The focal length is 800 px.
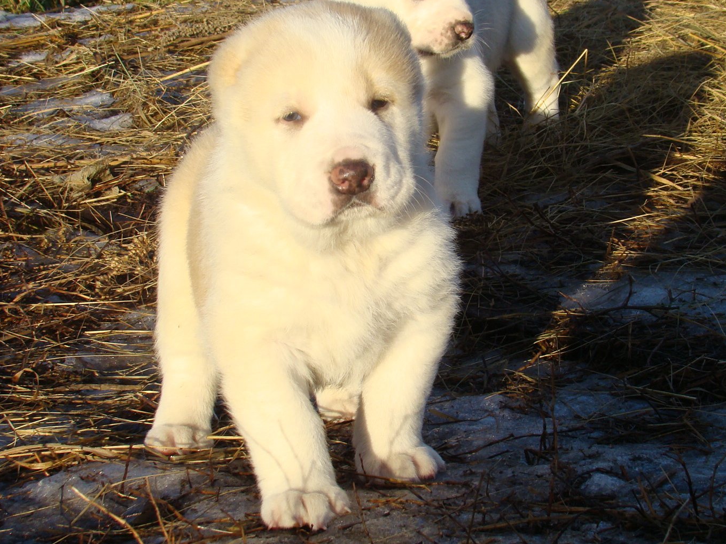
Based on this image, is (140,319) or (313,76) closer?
(313,76)

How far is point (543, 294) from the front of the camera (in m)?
3.80

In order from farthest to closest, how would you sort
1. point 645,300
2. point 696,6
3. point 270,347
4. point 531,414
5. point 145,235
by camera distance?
point 696,6 → point 145,235 → point 645,300 → point 531,414 → point 270,347

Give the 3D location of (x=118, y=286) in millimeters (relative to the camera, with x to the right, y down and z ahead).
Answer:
(-1237, 76, 4050)

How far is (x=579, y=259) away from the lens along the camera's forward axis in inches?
164

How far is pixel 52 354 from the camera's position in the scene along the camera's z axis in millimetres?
3498

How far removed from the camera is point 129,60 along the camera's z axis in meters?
6.31

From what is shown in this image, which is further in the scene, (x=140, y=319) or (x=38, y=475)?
(x=140, y=319)

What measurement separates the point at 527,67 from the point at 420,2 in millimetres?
1716

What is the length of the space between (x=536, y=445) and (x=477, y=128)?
2.57 metres

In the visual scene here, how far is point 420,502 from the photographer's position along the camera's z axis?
7.33 ft

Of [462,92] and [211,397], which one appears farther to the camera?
[462,92]

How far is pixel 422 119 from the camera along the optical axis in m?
2.64

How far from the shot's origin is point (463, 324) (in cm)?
364

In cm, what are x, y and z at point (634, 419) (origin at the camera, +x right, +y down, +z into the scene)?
(92, 50, 274)

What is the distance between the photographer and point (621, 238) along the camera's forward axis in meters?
4.27

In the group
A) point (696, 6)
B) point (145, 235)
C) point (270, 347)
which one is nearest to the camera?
point (270, 347)

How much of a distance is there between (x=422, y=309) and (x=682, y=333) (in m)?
1.42

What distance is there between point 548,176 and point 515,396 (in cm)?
243

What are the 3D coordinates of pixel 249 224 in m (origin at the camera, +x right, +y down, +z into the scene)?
(-0.35, -0.15, 2.46)

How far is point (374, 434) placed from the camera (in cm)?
252

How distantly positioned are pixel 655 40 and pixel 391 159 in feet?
18.3

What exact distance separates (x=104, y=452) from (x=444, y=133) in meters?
2.91
